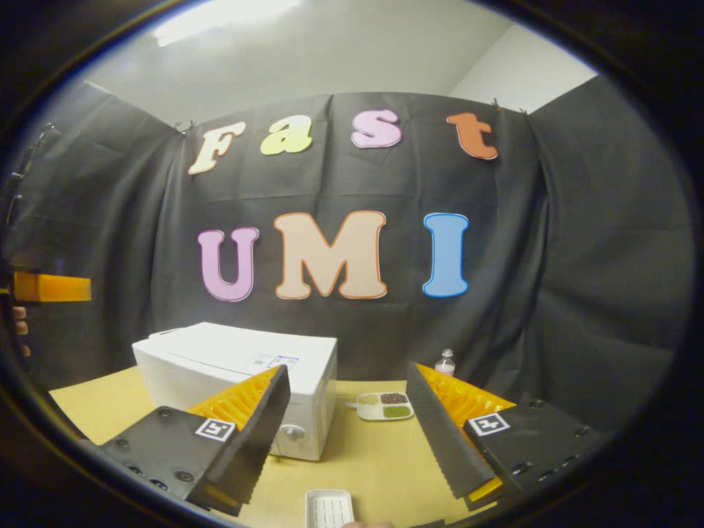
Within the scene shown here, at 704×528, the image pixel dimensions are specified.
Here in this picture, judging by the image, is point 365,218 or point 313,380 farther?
point 365,218

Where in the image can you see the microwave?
(227,362)

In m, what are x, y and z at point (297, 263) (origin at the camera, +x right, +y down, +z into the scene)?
(-0.179, -0.002, 0.755)

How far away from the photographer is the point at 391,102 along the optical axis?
2.482ft

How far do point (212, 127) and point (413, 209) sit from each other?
106.3 cm

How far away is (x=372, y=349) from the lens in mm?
724

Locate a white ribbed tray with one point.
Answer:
(328, 507)

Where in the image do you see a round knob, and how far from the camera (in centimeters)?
(291, 433), 28.7 centimeters

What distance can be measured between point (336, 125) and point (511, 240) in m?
0.808

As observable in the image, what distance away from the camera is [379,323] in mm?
727

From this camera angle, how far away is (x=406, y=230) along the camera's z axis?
28.71 inches

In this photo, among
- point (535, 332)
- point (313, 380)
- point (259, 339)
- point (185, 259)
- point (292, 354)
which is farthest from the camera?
point (185, 259)

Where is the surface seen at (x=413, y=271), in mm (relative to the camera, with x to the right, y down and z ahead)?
(196, 27, 724)

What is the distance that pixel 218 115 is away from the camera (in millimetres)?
850

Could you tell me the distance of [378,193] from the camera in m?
0.741

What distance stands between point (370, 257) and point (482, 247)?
0.387m

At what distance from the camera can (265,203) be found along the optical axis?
2.549 feet

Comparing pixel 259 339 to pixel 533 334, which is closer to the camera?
pixel 259 339

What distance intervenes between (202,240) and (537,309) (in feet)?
4.313

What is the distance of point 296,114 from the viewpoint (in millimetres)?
788
